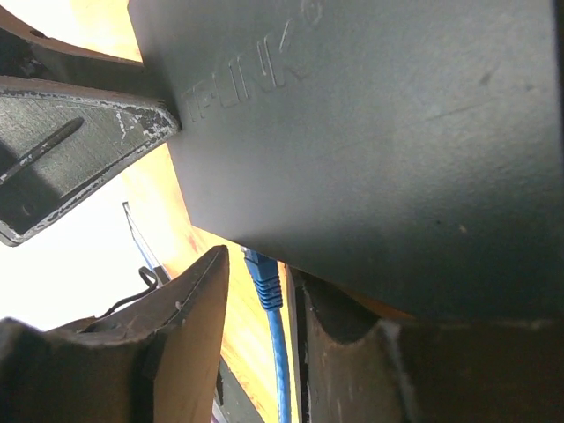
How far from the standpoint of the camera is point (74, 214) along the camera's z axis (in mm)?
632

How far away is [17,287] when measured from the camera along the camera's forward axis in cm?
61.8

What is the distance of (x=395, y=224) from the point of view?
6.1 centimetres

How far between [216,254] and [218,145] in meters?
0.038

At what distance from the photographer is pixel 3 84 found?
0.426ft

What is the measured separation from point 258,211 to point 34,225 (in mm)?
106

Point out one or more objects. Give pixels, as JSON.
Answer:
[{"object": "plug", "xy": [258, 263]}]

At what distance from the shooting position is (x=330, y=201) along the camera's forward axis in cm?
7.5

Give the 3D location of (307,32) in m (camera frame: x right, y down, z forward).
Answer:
(0.004, -0.031, 0.064)

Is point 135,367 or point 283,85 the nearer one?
point 135,367

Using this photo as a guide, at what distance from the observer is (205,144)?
0.128m

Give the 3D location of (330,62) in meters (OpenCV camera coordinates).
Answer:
(0.008, -0.024, 0.062)

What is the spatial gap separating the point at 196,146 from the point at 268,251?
0.050 m

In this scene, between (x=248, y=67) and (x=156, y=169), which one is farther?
(x=156, y=169)

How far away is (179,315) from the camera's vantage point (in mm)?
79

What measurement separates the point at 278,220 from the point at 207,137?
0.145 ft

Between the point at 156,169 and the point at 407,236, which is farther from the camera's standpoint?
the point at 156,169

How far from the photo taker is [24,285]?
0.623m
